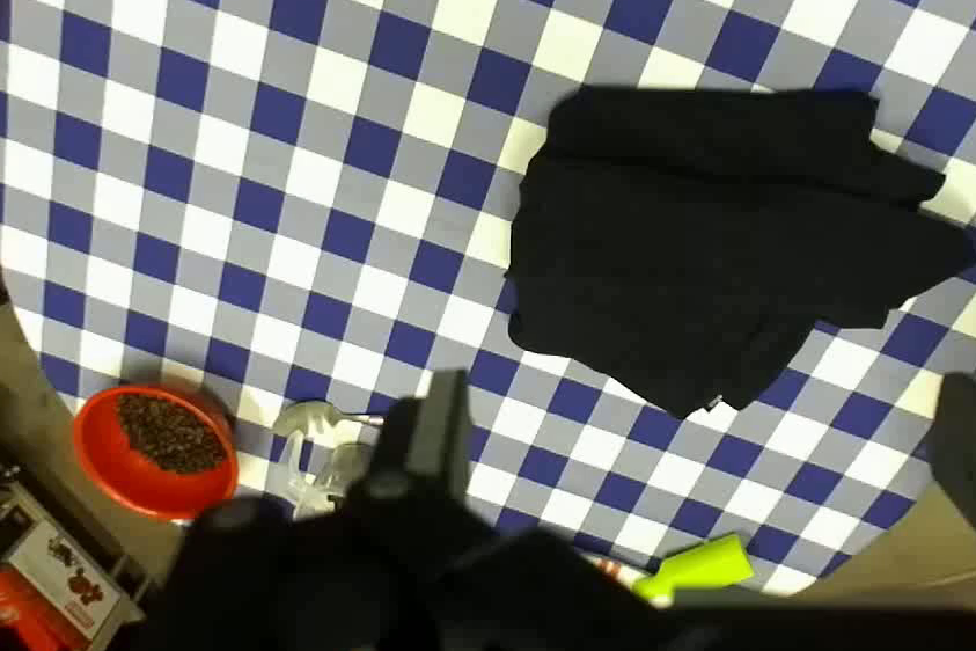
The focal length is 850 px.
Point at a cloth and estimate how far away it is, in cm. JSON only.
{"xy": [721, 248], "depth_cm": 68.8}
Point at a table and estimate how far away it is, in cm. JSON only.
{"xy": [306, 177], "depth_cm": 74.1}
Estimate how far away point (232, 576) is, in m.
0.097
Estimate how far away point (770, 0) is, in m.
0.626
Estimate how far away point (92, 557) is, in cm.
213.7
